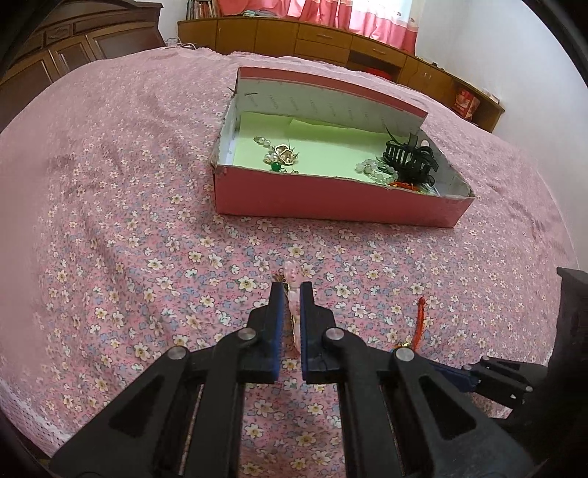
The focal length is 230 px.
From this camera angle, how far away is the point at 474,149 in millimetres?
398

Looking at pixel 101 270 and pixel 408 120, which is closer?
pixel 101 270

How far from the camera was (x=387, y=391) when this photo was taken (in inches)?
2.37

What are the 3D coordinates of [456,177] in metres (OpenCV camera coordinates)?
(0.217, -0.074, 0.229)

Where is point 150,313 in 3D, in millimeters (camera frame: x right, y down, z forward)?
(-89, 50, 118)

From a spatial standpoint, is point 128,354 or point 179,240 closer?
point 128,354

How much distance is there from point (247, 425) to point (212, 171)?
164 mm

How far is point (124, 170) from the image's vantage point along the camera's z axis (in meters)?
0.192

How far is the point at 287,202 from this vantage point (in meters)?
0.170

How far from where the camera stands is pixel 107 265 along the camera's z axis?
0.129m

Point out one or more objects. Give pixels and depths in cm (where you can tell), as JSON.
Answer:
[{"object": "black hair clip", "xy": [408, 157], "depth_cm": 26.0}, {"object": "pink flowered spread", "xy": [128, 220], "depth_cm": 15.6}, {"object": "pink cardboard box", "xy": [330, 200], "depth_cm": 16.9}, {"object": "pink pig-bead bracelet", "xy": [292, 276]}]

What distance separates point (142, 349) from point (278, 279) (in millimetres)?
106

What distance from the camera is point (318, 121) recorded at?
0.274 meters

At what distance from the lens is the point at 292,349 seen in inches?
5.04

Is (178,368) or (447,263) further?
(447,263)

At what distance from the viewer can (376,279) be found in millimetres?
167

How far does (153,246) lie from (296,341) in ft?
0.404

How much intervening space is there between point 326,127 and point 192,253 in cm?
22.7
